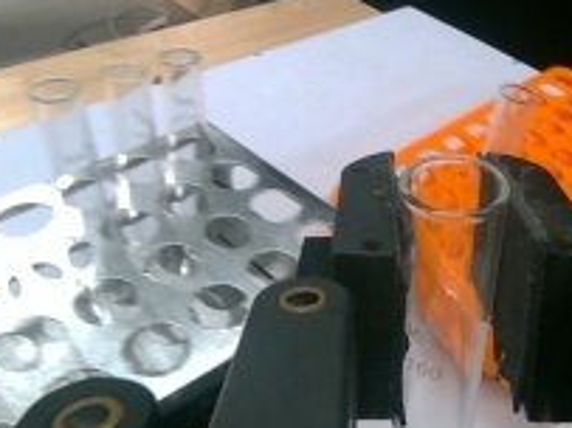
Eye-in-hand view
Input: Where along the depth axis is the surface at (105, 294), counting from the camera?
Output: About 0.195 m.
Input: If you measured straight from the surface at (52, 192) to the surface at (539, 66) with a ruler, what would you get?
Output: About 1.148 m.
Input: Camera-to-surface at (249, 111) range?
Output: About 0.418 m.
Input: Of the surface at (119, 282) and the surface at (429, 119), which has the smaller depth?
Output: The surface at (119, 282).
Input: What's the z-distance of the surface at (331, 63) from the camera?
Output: About 0.480 m.
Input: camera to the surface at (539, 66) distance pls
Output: About 1.167 m.
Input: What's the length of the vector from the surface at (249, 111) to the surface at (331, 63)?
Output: About 0.099 m.
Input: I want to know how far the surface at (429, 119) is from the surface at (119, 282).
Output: About 0.293 m.
